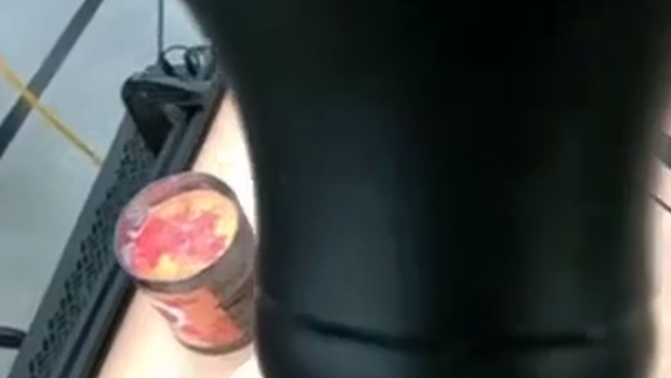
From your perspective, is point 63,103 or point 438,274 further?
point 63,103

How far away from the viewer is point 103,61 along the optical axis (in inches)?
82.21

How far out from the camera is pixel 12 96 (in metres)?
2.057

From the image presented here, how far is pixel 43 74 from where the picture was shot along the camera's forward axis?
210.4 cm

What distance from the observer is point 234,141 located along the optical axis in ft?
1.830

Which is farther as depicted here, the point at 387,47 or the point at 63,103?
the point at 63,103

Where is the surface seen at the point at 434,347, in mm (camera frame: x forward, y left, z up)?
(63, -9, -14)

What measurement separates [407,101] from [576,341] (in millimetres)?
26

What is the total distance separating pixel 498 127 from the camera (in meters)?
0.060

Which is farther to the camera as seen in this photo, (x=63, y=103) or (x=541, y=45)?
(x=63, y=103)

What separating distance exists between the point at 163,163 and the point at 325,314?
48.2cm

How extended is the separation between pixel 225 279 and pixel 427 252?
345mm

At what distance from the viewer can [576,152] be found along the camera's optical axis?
0.062m

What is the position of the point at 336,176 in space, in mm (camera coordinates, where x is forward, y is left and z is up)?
(65, 0, 1)

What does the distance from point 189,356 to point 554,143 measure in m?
0.420

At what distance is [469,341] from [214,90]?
1.735ft

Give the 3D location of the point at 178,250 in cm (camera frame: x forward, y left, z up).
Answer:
(41.2, 9.1, -3.5)

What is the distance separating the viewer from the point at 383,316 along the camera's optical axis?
0.065 meters

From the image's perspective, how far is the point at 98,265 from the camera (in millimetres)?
489

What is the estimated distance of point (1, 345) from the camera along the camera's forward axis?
1.233 meters
